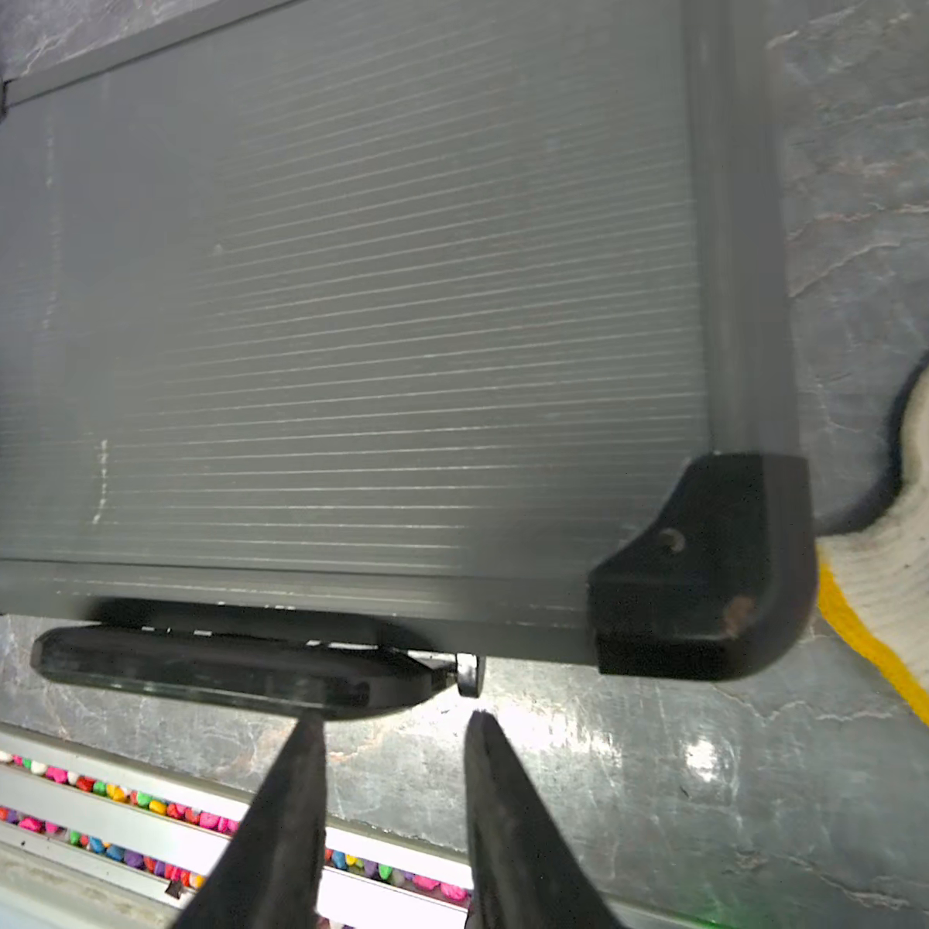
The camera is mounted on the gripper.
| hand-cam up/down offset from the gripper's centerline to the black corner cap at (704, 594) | up by 0.6 inches |
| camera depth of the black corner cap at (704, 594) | 4.2 inches |
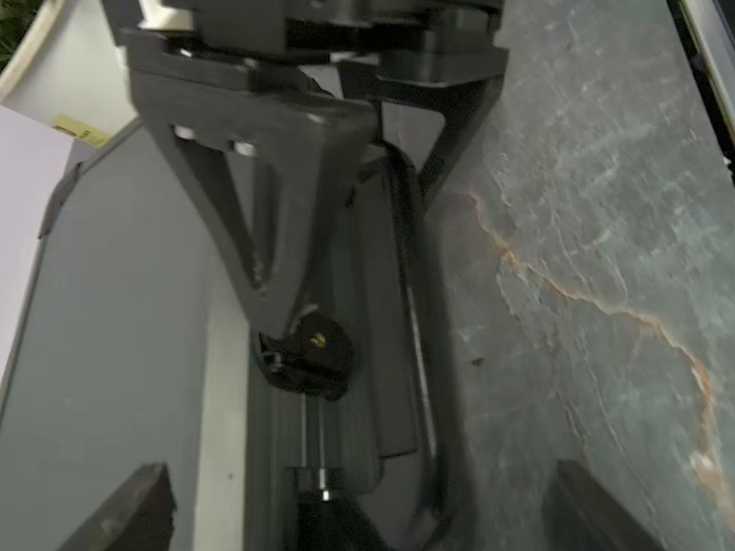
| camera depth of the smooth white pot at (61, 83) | 16.5 inches |
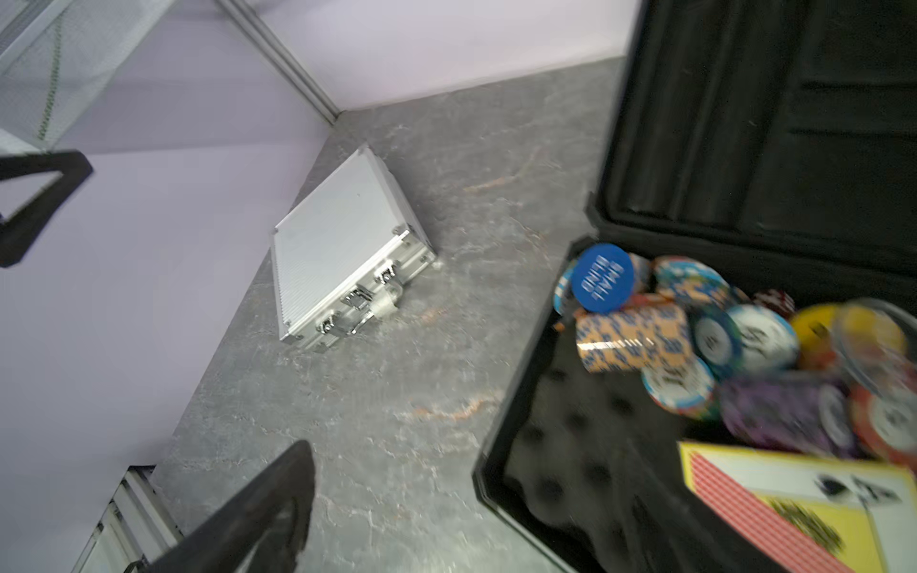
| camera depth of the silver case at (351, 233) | 16.2 inches |
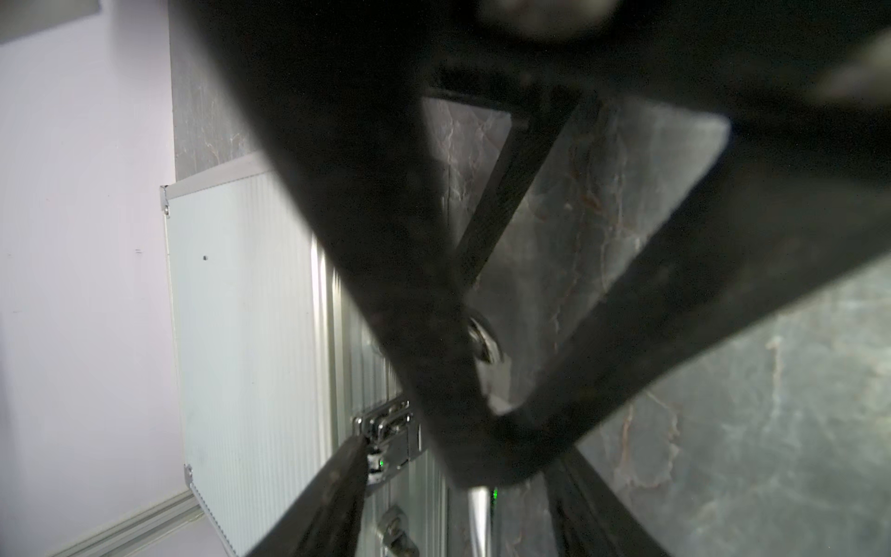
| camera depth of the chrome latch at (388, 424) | 4.3 inches |
